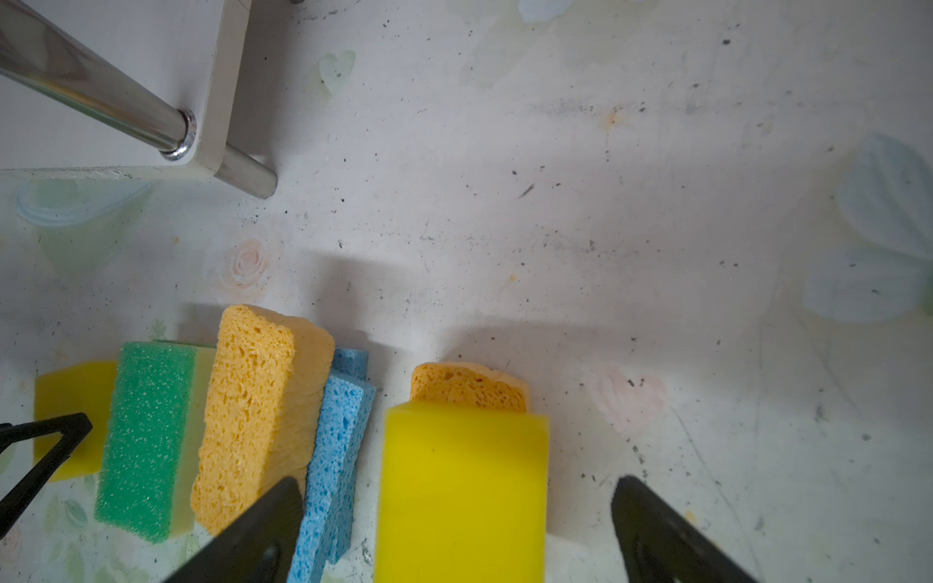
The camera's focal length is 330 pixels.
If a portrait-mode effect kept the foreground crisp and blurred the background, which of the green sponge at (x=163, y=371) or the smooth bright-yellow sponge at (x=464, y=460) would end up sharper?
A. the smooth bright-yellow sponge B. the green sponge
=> A
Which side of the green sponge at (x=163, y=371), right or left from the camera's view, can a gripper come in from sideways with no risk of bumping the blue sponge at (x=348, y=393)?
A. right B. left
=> B
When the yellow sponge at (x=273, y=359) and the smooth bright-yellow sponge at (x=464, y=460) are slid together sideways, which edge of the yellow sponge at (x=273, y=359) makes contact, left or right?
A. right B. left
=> A
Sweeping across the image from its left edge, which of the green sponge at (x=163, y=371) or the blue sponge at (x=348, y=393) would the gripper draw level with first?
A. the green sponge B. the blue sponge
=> A
